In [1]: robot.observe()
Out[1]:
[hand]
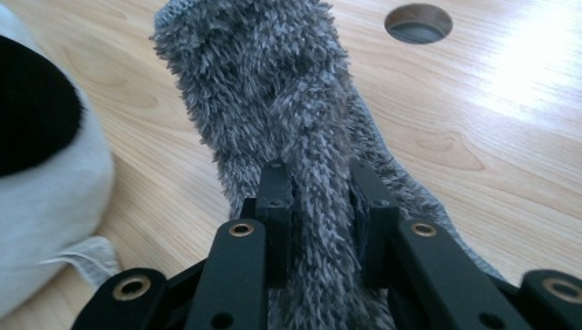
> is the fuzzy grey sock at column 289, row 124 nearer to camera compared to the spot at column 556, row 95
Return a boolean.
true
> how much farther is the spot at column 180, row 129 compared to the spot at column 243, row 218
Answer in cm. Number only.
13.4
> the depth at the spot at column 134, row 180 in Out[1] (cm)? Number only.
19.2
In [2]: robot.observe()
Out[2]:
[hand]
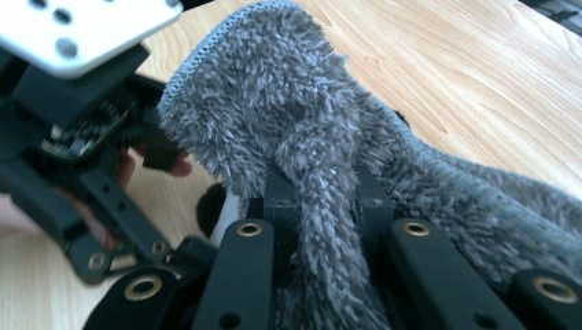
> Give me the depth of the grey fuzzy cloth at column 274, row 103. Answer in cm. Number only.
9.3
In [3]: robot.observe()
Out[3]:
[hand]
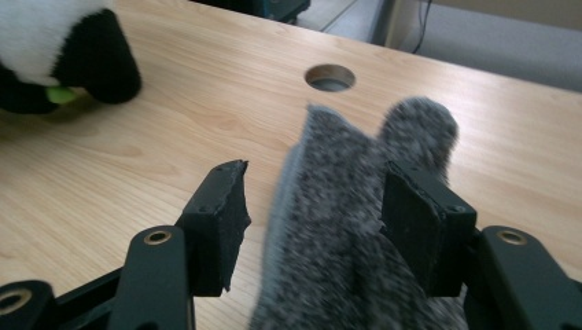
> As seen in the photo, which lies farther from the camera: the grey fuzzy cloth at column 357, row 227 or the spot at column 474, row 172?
spot at column 474, row 172
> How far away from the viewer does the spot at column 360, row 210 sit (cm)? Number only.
16.5
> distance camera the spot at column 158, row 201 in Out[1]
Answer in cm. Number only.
18.2
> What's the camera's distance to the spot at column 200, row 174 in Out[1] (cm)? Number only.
18.8
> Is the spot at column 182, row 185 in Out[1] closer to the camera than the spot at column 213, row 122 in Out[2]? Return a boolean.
false
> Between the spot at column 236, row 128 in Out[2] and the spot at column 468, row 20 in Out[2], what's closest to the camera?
spot at column 236, row 128 in Out[2]
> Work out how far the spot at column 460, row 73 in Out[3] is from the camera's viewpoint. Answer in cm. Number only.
29.5
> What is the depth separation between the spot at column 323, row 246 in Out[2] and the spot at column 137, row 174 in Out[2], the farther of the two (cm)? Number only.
18.7
